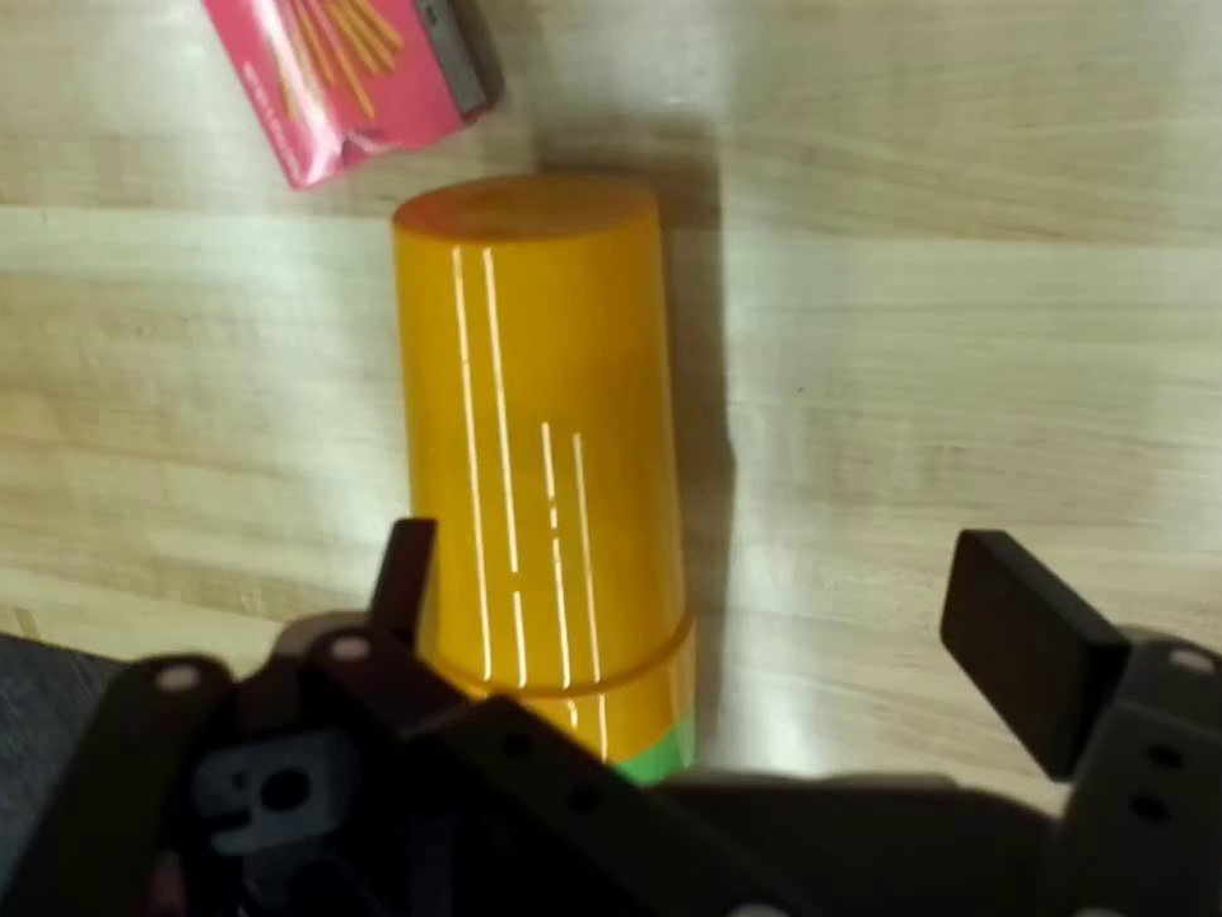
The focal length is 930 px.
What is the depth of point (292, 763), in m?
0.110
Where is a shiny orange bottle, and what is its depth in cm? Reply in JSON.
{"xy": [530, 252], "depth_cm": 20.5}
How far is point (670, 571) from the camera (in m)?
0.249
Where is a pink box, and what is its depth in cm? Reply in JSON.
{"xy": [359, 78], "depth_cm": 24.3}
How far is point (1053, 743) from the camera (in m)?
0.131
